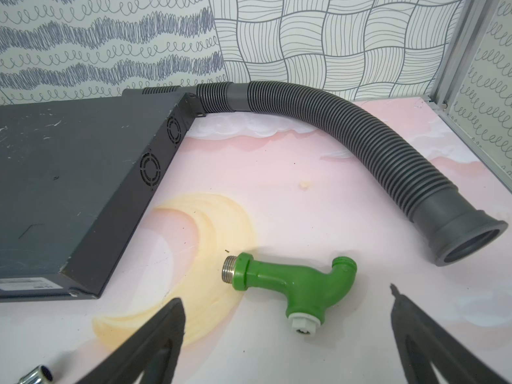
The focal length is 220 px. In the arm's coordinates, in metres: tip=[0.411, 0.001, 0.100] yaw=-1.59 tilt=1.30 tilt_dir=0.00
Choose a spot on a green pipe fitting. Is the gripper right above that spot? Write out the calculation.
Green pipe fitting: pixel (312, 289)
Going straight down, the gripper lands at: (294, 360)
Error right in the picture ≈ 0.014 m
Error up in the picture ≈ 0.034 m
Picture right, in the arm's axes = (cos(yaw), sin(yaw)) = (cos(-1.59), sin(-1.59)) = (-0.019, -1.000)
Picture up, in the arm's axes = (-sin(yaw), cos(yaw)) = (1.000, -0.019)
Move = error right × picture right + error up × picture up = 0.014 × (-0.019, -1.000) + 0.034 × (1.000, -0.019) = (0.034, -0.015) m
New position = tip + move = (0.411, 0.001) + (0.034, -0.015) = (0.445, -0.014) m
Distance to move = √(0.034² + (-0.015)²) = 0.037 m
Lined up (within 0.02 m)? 0.037 ≥ 0.02, so no
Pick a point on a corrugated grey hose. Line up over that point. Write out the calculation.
Corrugated grey hose: pixel (457, 228)
Going straight down, the gripper lands at: (294, 360)
Error right in the picture ≈ 0.126 m
Error up in the picture ≈ 0.065 m
Picture right, in the arm's axes = (cos(yaw), sin(yaw)) = (cos(-1.59), sin(-1.59)) = (-0.019, -1.000)
Picture up, in the arm's axes = (-sin(yaw), cos(yaw)) = (1.000, -0.019)
Move = error right × picture right + error up × picture up = 0.126 × (-0.019, -1.000) + 0.065 × (1.000, -0.019) = (0.063, -0.127) m
New position = tip + move = (0.411, 0.001) + (0.063, -0.127) = (0.474, -0.126) m
Distance to move = √(0.063² + (-0.127)²) = 0.142 m
Lined up already (within 0.02 m)? 0.142 ≥ 0.02, so no
